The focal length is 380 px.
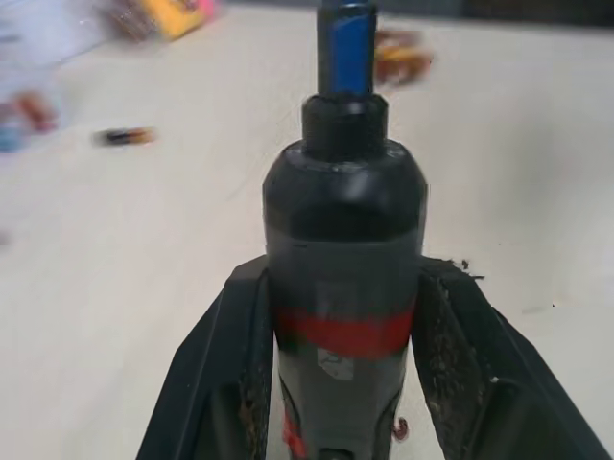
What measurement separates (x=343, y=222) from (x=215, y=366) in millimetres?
32

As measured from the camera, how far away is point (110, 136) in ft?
1.197

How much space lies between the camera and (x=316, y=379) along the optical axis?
0.270 feet

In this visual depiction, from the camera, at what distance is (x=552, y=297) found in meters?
0.208

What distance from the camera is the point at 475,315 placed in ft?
0.220

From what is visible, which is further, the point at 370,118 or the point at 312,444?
the point at 312,444

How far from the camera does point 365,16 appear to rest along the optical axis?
0.064 meters

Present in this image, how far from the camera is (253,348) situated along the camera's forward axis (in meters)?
0.065

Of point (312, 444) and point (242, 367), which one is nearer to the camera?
point (242, 367)

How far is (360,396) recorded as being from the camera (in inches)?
3.33

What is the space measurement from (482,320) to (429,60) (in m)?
0.439

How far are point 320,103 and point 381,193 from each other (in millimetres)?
20

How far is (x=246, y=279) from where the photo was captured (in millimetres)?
80

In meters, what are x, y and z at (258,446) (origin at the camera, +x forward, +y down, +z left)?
(0.069, 0.040, 0.010)

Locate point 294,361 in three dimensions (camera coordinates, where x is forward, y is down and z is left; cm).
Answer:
(8.4, 2.9, 0.4)

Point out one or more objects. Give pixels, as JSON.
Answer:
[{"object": "red band", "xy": [343, 334]}]
